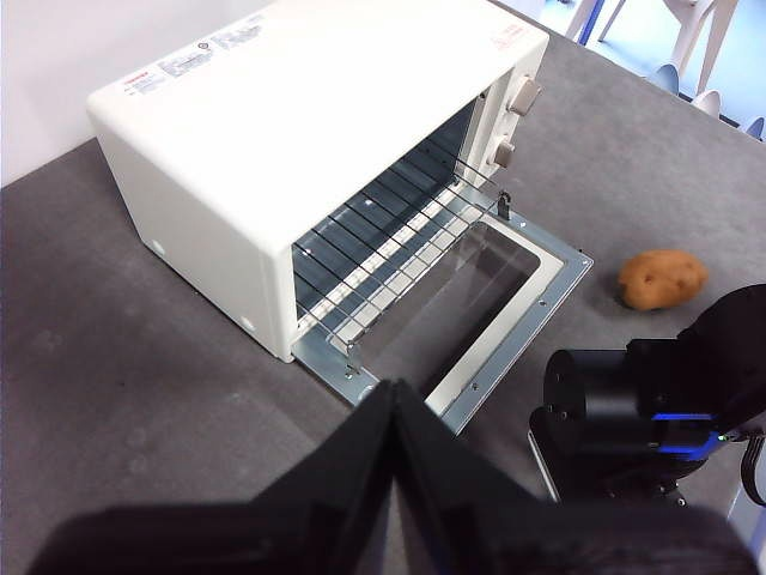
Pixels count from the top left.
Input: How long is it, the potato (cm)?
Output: 9.0
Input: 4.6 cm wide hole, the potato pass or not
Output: no
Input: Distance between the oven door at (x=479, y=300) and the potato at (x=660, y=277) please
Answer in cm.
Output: 18.6
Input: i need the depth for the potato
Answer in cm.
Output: 56.7
